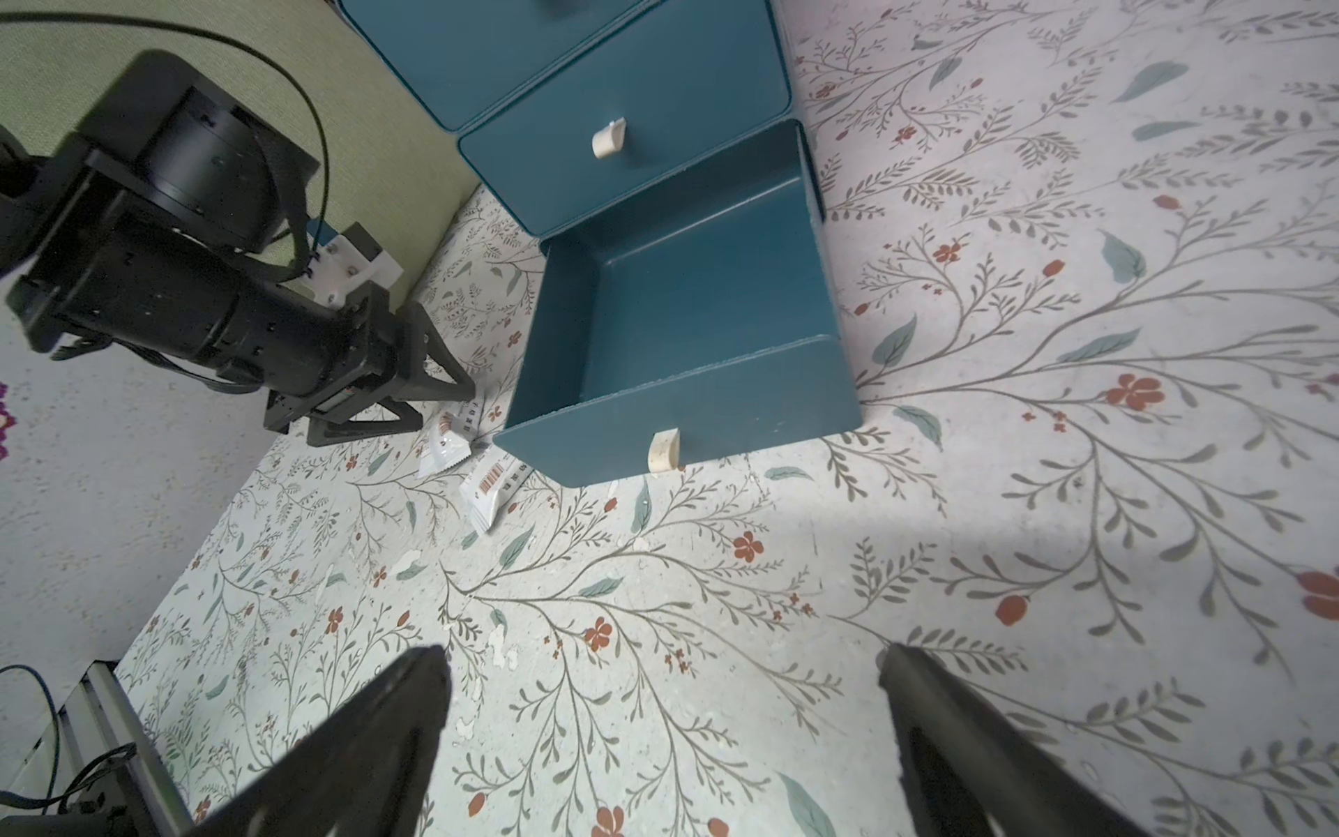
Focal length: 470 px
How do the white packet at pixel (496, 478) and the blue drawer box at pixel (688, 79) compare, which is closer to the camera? blue drawer box
